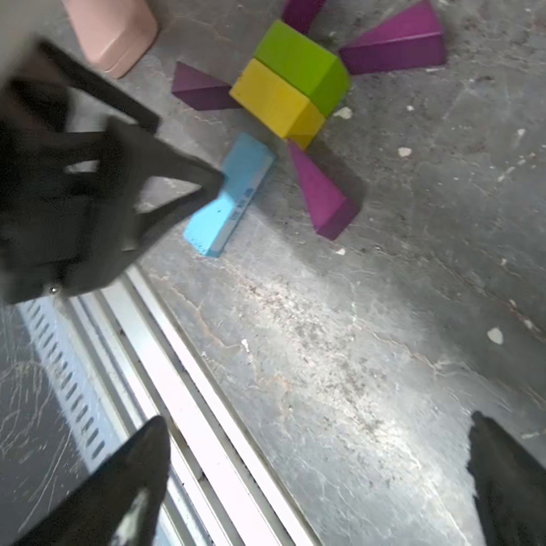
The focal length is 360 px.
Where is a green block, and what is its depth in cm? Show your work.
Pixel: (289, 53)
Opposite edges: (267, 32), (343, 96)
Span in the image = sqrt((343 - 267)^2 + (96 - 32)^2) = 99 px
Physical span ≈ 6.6 cm
Distance from the camera = focal length * physical span / span in the image = 360 * 6.6 / 99 = 24.0 cm
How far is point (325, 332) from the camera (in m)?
0.225
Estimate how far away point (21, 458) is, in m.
0.308
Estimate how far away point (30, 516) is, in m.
0.293
